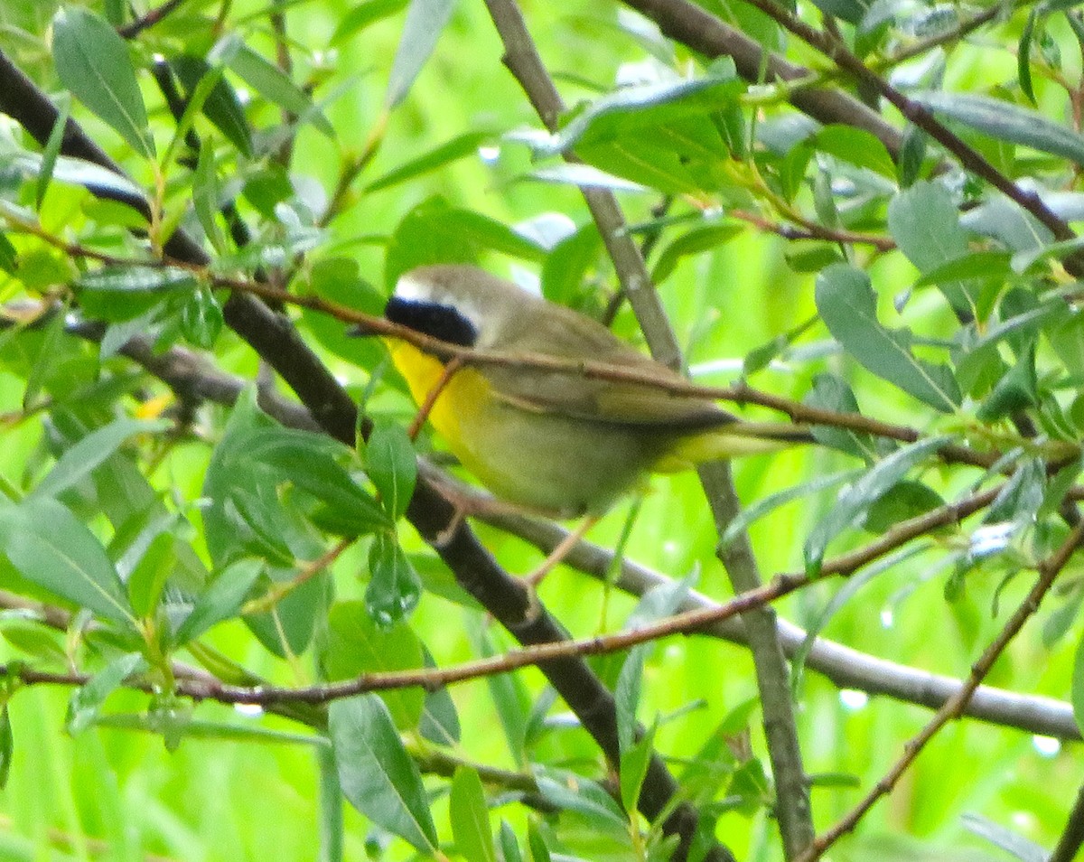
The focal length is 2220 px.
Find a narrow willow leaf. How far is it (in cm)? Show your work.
Location: (379, 771)
Edge pixels: (341, 700), (424, 852)
Span in pixels = √((424 - 341)² + (852 - 700)²) = 173 px
True span ≈ 4.3 cm
Distance from the camera = focal length · true span / span in pixels = 2220 · 4.3 / 173 = 55.2 cm
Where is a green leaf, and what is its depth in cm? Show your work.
Location: (660, 134)
Edge pixels: (537, 148), (730, 125)
Span in pixels = √((730 - 537)² + (148 - 125)²) = 194 px
True span ≈ 4.8 cm
Distance from the camera = focal length · true span / span in pixels = 2220 · 4.8 / 194 = 54.9 cm
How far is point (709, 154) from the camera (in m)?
0.558
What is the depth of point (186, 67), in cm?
64.0
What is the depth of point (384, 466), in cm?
53.8
